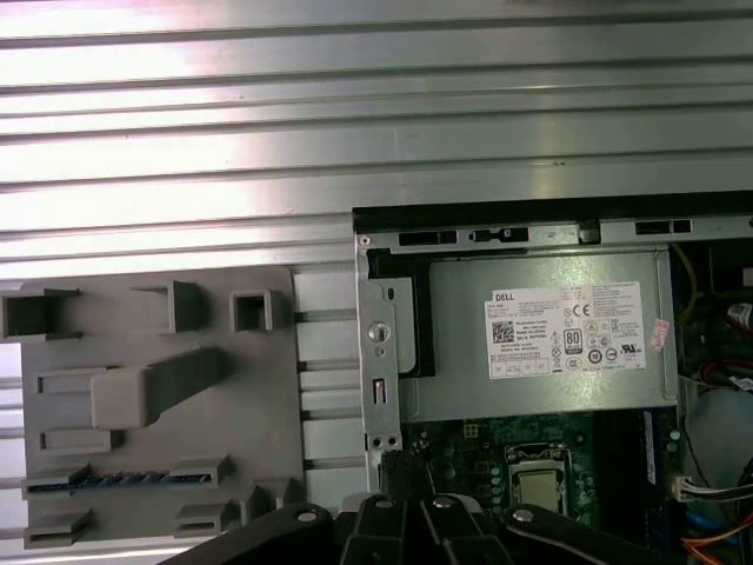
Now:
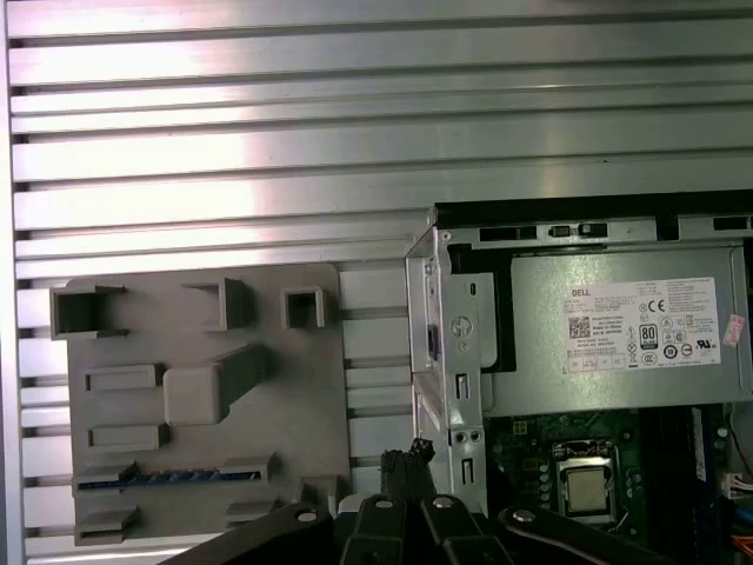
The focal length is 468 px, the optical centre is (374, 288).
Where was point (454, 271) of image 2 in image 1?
[372, 276]
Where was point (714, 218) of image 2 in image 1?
[636, 222]
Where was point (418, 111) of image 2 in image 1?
[373, 113]
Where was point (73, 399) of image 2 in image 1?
[26, 402]
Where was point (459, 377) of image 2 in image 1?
[376, 382]
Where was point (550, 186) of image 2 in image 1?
[505, 189]
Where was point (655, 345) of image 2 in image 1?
[580, 350]
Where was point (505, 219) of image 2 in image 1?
[424, 223]
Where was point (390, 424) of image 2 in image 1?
[343, 426]
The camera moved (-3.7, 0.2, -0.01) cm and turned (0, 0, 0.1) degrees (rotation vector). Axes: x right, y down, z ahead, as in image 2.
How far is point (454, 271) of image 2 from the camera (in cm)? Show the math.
Match in image 1: (372, 276)
Lens distortion: small
With the camera's turn undone = (372, 276) rotated by (0, 0, -0.1) degrees = (372, 276)
Disparity in x = 372 − 454 = -82 px
Pixels from centre = 372 − 374 = -2 px
Depth = (focal length × move right − pixels from centre × move ahead) / disparity = (468 × (-3.7) − (-2) × (-0.01)) / (-82) = (-1731.6 − 0.02) / (-82) = -1731.62 / (-82) = 21.1 cm
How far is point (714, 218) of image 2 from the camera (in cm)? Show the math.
Match in image 1: (636, 222)
Lens distortion: small
With the camera's turn undone = (636, 222) rotated by (0, 0, -0.1) degrees = (636, 222)
Disparity in x = 636 − 714 = -78 px
Pixels from centre = 636 − 374 = 262 px
Depth = (focal length × move right − pixels from centre × move ahead) / disparity = (468 × (-3.7) − 262 × (-0.01)) / (-78) = (-1731.6 − (-2.62)) / (-78) = -1728.98 / (-78) = 22.2 cm
